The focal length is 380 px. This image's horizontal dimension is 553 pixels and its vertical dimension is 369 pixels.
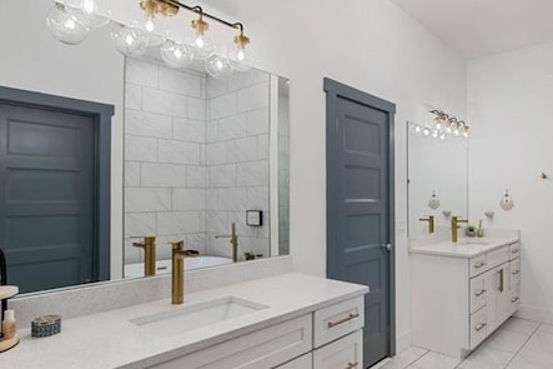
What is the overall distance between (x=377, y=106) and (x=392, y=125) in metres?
0.26

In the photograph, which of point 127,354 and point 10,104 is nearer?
point 127,354

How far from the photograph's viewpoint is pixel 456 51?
14.0 ft

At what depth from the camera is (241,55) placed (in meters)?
2.07

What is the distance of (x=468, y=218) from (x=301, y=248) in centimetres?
296

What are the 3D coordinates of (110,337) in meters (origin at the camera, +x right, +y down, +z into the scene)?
(-0.53, 0.50, 1.30)

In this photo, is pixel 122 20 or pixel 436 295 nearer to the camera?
pixel 122 20

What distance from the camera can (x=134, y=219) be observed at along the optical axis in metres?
1.77

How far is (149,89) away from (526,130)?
13.3 feet

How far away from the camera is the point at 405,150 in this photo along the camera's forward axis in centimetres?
335

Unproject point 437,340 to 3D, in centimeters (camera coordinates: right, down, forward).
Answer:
(141, 136, 314)

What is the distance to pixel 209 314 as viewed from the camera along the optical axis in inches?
68.4

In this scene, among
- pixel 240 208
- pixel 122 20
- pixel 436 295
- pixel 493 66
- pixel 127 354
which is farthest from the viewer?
pixel 493 66

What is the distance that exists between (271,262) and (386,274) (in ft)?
4.29

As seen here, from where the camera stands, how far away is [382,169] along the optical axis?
3090mm

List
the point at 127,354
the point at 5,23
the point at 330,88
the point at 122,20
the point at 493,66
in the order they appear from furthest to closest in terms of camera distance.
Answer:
the point at 493,66, the point at 330,88, the point at 122,20, the point at 5,23, the point at 127,354

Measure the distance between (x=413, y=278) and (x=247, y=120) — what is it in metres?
2.18

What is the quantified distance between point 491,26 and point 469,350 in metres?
3.07

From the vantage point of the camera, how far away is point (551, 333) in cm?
349

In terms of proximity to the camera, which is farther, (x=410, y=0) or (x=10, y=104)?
(x=410, y=0)

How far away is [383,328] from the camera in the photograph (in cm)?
299

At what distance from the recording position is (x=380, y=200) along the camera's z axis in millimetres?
3047

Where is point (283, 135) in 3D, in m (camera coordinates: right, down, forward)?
(0.06, -0.29, 2.32)
